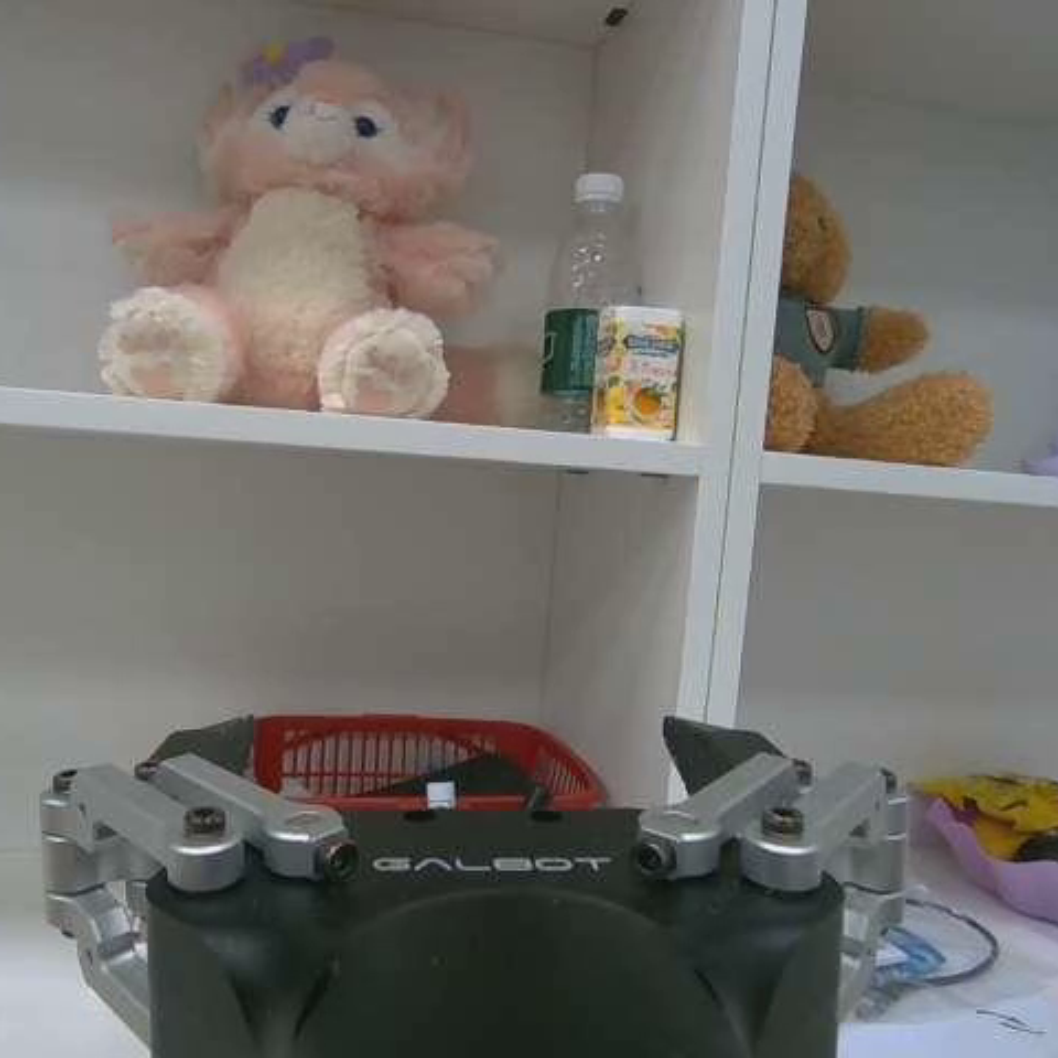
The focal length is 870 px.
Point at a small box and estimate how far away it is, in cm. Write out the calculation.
Location: (638, 336)
Endpoints: (595, 369), (677, 374)
Size in the image = √((677 - 595)² + (374 - 369)²) = 82 px
Physical size ≈ 4.8 cm
Depth = focal length × physical size / size in the image = 870 × 4.8 / 82 = 50.9 cm
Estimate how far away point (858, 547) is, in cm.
77.5
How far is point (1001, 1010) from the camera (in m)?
0.536
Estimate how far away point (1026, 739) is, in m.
0.827
